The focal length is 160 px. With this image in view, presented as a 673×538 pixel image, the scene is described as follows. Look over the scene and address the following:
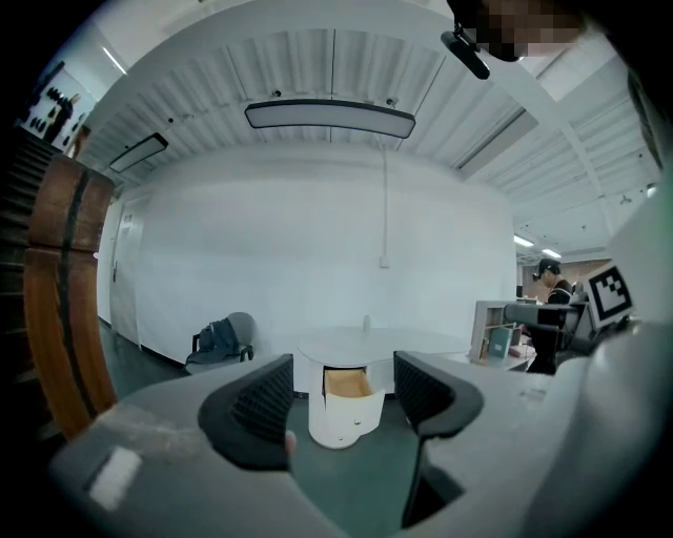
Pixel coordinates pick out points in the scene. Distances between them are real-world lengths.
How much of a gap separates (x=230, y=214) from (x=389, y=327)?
5.858 ft

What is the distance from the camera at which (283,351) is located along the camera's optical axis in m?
1.24

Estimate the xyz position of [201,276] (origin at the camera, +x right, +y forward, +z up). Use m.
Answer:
(-1.314, 1.222, -0.050)

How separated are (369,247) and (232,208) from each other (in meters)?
1.33

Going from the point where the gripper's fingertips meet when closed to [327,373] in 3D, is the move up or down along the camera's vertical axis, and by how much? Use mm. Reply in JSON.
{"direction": "down", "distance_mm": 504}

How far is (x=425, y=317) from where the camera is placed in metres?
1.33

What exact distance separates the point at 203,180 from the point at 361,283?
2.01 meters

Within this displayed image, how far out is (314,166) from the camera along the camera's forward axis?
135.9 centimetres

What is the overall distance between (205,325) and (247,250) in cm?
83.8

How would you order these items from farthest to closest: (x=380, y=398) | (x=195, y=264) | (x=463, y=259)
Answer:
(x=463, y=259) > (x=195, y=264) > (x=380, y=398)

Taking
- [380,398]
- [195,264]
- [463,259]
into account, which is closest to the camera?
[380,398]

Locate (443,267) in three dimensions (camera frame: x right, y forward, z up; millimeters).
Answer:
(996, 1375, 41)

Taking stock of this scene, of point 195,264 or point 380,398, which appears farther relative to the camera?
point 195,264

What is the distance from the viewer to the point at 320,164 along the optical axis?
1.36m

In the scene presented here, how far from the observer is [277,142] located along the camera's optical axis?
135.7 cm

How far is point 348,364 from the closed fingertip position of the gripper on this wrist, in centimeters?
67.0

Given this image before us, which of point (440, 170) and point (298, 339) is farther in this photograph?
point (440, 170)

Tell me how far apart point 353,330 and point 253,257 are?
1.04 meters

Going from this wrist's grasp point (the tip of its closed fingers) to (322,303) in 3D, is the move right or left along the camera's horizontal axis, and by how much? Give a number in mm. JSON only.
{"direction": "left", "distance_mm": 154}

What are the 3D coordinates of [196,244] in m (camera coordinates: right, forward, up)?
(-1.419, 1.236, 0.270)

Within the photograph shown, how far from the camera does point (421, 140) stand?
119.8 centimetres

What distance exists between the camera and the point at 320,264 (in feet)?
4.27

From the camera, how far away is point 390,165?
4.624 feet

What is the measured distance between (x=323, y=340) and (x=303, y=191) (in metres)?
1.25

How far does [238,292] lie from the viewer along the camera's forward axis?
4.073ft

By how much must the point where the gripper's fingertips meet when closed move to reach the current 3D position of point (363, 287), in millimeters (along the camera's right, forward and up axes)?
(187, 1203, -80)
